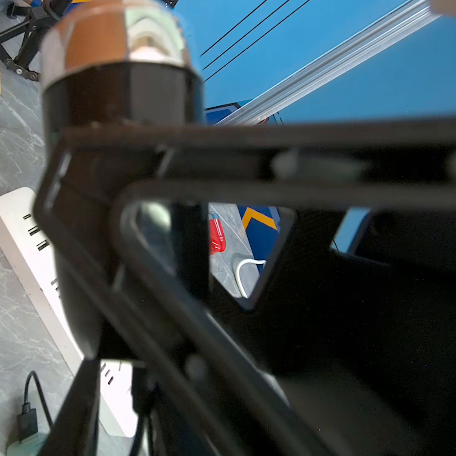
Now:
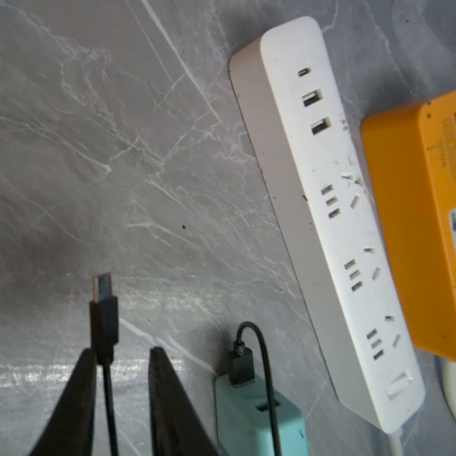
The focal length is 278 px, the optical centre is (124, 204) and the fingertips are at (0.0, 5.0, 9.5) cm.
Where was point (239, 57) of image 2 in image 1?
out of view
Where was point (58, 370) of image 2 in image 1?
out of view
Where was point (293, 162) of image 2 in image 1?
[30, 269]
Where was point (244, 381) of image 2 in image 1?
[29, 436]
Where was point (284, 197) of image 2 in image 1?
[33, 292]
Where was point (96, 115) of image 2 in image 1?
out of view
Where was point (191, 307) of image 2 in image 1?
out of view
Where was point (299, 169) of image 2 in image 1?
[34, 272]
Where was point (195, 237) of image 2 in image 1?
out of view
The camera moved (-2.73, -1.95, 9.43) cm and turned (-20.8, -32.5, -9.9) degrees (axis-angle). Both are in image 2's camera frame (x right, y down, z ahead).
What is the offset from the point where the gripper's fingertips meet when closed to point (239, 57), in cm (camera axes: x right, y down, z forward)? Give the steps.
Same point in image 1: out of view, so can't triangulate
Estimated depth: about 14.8 cm
Right of the camera: about 6.1 cm
Down from the camera: about -7.3 cm
Offset = (right, down, depth) - fingertips = (6.1, -7.3, 14.8) - (0.0, 5.0, 9.5) = (6.1, -12.3, 5.3) cm
Between the fingers? no
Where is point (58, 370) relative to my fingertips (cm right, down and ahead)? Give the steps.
Same point in image 1: out of view, so can't triangulate
Estimated depth: about 13.6 cm
Right of the camera: about -3.3 cm
Down from the camera: about 7.6 cm
Offset = (right, down, depth) - fingertips = (-3.3, 7.6, 13.6) - (0.0, 5.0, 9.5) = (-3.3, 2.6, 4.1) cm
Between the fingers? no
